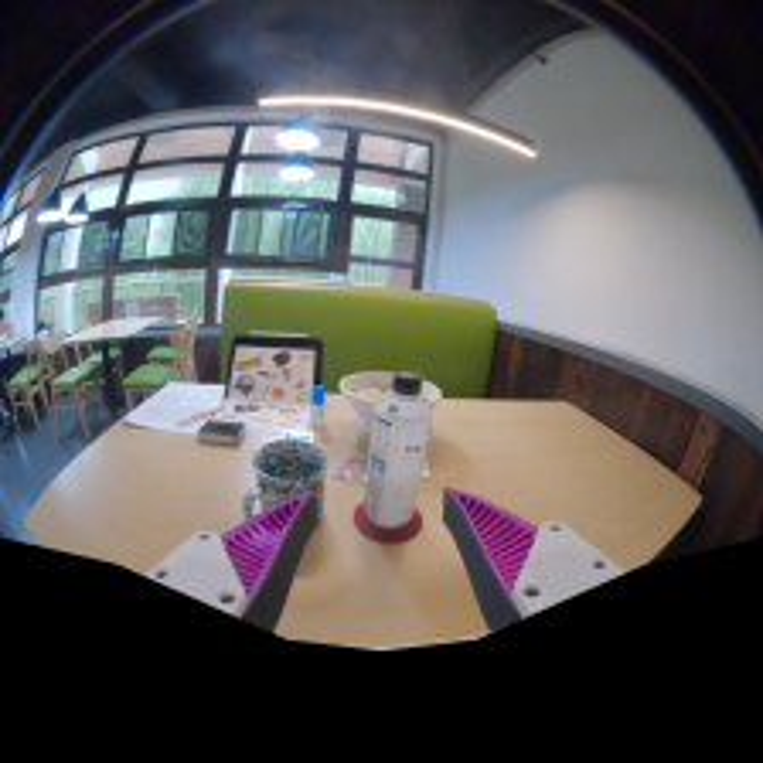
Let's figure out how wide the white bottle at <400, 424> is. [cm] 5.9
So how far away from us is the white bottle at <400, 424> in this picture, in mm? 295
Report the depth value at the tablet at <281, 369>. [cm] 72.2
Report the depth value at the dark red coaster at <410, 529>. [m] 0.336
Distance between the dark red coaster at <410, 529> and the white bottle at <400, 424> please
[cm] 14.9
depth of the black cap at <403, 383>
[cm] 30.2
